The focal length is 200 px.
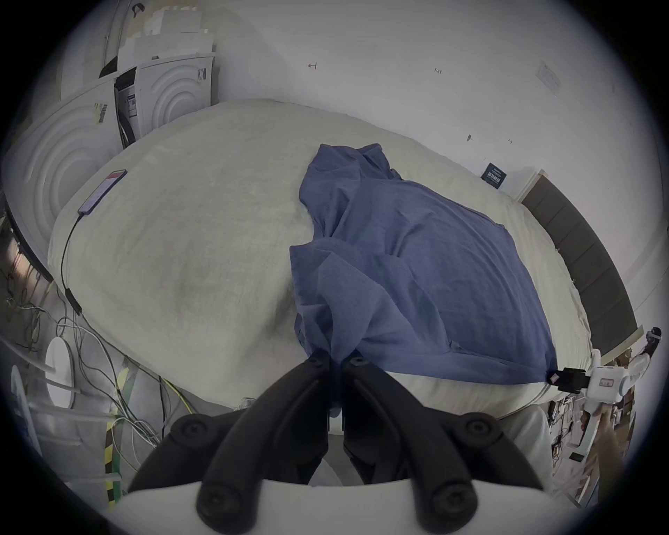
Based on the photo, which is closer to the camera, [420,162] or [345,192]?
[345,192]

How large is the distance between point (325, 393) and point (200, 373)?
15.5 cm

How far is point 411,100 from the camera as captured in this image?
0.766 meters

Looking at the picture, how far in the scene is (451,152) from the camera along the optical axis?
0.936 meters

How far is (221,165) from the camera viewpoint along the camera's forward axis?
32.9cm

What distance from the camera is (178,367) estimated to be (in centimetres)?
14.8

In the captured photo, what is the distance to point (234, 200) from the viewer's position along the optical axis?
0.916 ft

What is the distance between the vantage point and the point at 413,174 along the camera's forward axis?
0.500 meters

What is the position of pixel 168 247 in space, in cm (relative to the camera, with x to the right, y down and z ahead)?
(-22.6, -2.8, 20.7)

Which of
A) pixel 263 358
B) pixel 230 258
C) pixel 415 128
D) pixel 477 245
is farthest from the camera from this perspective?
pixel 415 128

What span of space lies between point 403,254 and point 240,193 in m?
0.281

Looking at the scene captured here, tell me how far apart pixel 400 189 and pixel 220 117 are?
0.719 metres

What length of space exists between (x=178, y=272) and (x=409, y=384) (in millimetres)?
306

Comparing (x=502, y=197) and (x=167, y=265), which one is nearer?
(x=167, y=265)

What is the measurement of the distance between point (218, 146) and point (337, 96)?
33.08 inches

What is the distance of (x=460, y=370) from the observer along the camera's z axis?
198 mm

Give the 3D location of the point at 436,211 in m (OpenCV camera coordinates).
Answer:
(0.225, -0.125, 0.393)

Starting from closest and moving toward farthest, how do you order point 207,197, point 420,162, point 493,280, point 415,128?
point 207,197, point 493,280, point 420,162, point 415,128

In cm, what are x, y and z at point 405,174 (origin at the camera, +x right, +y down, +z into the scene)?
(19.3, -25.6, 48.1)

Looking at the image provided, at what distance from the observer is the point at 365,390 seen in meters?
0.070

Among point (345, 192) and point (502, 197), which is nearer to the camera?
point (345, 192)

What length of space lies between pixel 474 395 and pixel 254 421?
0.294 metres

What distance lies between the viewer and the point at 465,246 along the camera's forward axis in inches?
14.11
